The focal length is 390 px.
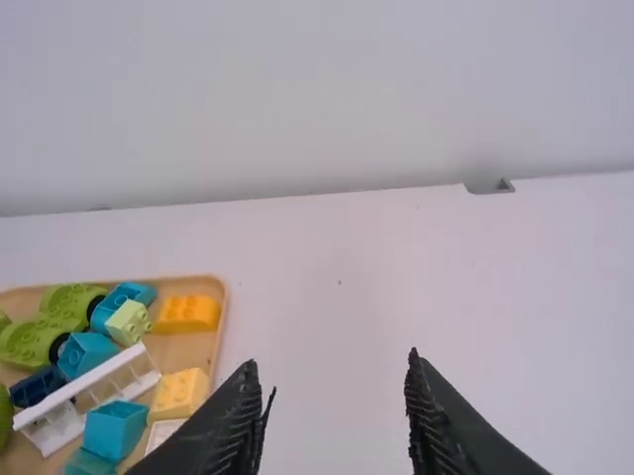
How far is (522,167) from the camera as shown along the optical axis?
582mm

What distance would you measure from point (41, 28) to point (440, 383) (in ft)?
1.848

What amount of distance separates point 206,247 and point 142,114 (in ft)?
0.645

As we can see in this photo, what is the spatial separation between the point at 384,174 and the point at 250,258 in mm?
244

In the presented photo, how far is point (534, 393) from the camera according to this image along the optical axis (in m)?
0.316

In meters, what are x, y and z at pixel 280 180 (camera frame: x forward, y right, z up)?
(0.572, -0.066, 0.090)

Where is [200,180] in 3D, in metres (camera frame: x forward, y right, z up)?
(0.564, -0.183, 0.089)

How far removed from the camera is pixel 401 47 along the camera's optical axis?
1.538 feet

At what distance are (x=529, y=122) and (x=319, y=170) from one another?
30.3 cm

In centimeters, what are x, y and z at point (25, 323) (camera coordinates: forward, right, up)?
(36.3, -28.5, -7.8)

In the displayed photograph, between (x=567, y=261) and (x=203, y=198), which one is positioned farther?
(x=203, y=198)

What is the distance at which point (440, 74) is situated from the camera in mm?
491

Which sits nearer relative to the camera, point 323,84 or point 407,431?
point 407,431

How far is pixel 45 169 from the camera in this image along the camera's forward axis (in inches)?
21.20

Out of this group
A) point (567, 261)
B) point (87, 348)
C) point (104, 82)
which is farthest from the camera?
point (104, 82)

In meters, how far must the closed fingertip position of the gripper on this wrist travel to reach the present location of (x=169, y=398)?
0.252

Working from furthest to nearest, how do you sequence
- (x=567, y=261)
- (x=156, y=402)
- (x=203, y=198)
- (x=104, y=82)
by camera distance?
1. (x=203, y=198)
2. (x=104, y=82)
3. (x=567, y=261)
4. (x=156, y=402)

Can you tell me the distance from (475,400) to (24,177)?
2.087 feet

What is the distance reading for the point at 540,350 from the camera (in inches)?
13.62

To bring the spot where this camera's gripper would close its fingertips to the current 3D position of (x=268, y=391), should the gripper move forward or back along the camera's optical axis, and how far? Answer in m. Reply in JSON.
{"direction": "forward", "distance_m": 0.235}

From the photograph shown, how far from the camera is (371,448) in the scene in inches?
11.42

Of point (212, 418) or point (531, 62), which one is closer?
point (212, 418)

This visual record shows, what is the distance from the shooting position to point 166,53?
45.7 centimetres

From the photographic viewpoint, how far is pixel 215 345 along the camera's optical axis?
1.167 ft

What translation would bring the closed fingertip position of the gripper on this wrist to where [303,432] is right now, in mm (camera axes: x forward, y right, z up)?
(207, -18, -116)

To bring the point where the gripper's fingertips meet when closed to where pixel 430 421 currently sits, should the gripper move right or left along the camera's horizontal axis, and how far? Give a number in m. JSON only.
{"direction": "right", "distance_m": 0.020}

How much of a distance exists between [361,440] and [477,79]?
45.0cm
